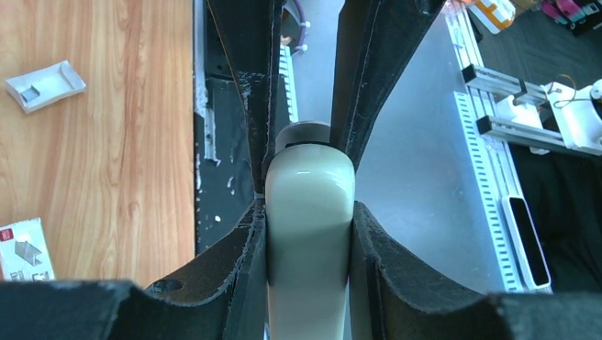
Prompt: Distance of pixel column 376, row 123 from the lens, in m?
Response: 0.583 meters or so.

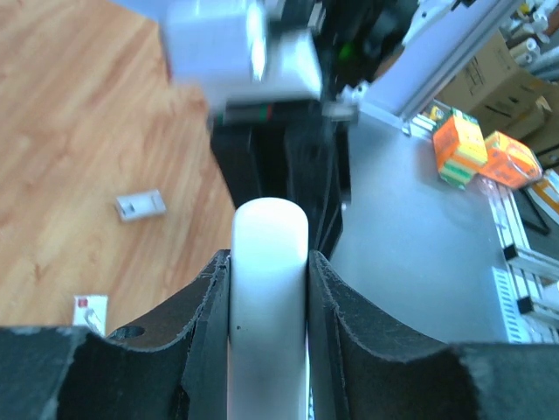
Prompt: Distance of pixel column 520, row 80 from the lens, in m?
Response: 2.488 meters or so.

